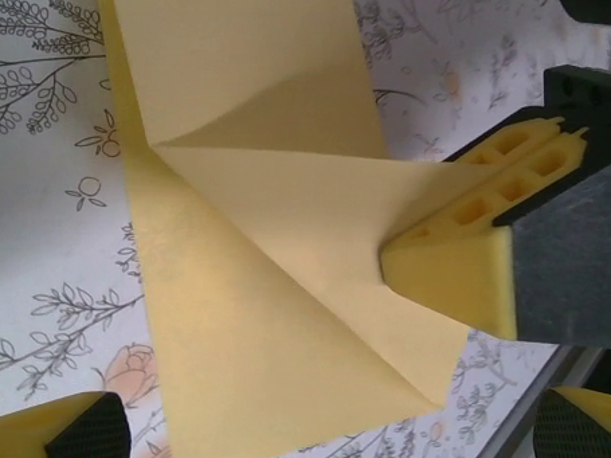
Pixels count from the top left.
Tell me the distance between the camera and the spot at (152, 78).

Its depth is about 6.0 inches.

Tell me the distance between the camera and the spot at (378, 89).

Its depth is about 8.9 inches.

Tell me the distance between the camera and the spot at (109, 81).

Its depth is about 6.0 inches.

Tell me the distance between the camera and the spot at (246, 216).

Its depth is about 5.6 inches.

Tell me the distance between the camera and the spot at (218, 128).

Its depth is about 6.4 inches.

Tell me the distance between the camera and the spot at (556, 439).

Its depth is about 3.4 inches.

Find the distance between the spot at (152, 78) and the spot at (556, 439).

~5.3 inches

